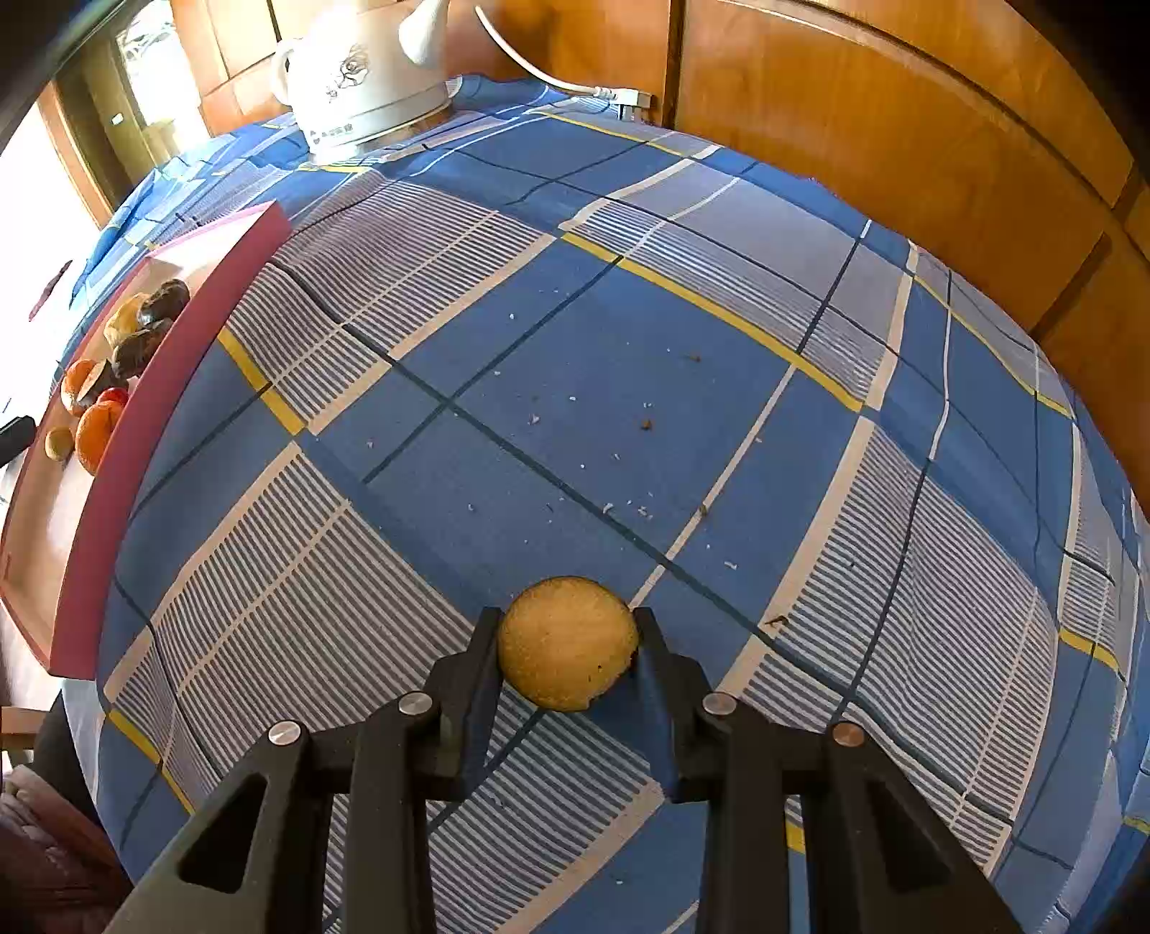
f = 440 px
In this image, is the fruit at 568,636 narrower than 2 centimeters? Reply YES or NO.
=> NO
